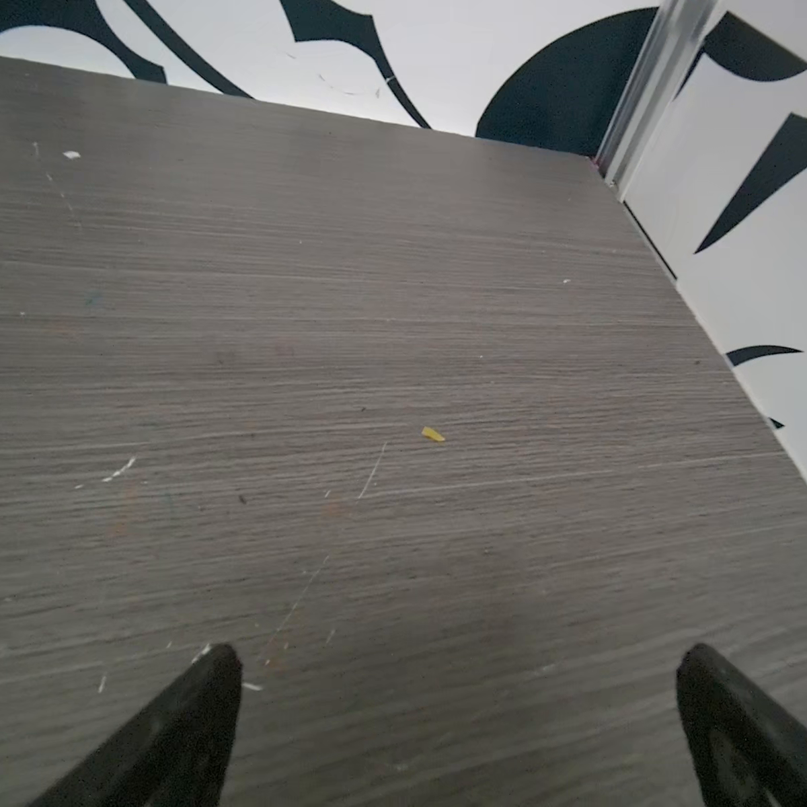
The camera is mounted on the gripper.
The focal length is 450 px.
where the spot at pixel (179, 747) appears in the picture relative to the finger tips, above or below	below
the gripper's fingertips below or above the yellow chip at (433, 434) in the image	below
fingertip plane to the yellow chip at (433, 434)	4.8 in
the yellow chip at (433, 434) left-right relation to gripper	left
